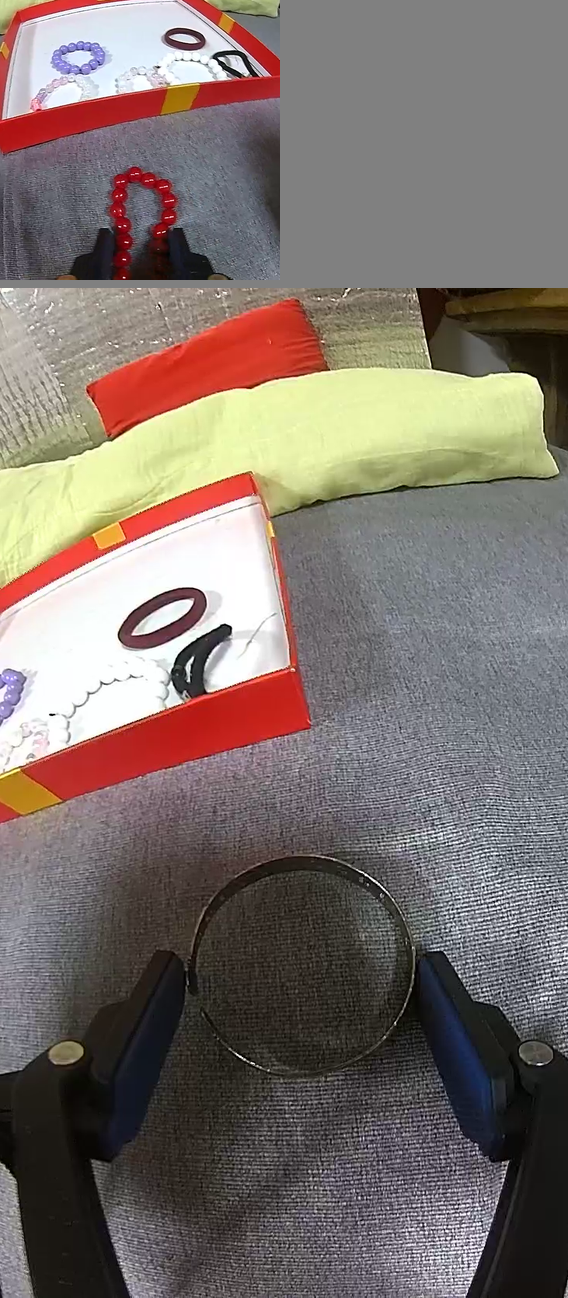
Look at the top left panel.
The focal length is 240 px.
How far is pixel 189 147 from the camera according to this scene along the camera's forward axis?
0.165 m

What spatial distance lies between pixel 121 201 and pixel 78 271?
0.192ft

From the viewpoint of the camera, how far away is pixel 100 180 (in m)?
0.146

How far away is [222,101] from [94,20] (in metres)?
0.214

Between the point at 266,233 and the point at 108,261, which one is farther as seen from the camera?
the point at 266,233

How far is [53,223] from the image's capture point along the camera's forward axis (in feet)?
0.412

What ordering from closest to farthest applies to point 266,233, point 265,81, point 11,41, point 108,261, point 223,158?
point 108,261 → point 266,233 → point 223,158 → point 265,81 → point 11,41

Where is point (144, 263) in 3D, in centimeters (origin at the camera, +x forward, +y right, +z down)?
(11.3, 0.2, 6.3)

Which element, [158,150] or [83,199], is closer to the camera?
[83,199]

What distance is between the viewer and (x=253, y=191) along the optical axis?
14.3cm

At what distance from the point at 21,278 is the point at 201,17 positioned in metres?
0.367

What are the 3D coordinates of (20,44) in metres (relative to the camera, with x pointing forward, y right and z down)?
(0.266, -0.151, -0.128)

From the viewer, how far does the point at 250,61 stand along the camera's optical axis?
0.819 feet

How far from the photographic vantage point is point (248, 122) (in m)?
0.187

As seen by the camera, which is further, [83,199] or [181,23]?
[181,23]

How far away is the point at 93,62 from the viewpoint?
0.215 meters

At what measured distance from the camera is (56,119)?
0.506ft

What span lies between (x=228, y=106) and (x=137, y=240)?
13.7cm

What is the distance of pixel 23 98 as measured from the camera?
0.193 metres

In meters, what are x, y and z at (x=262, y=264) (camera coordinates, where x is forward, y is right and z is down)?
(0.111, 0.071, 0.069)

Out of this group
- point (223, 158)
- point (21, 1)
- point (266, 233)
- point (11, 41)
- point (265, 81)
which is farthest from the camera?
point (21, 1)

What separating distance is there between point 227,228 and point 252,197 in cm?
3.0

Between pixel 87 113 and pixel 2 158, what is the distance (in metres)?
0.072
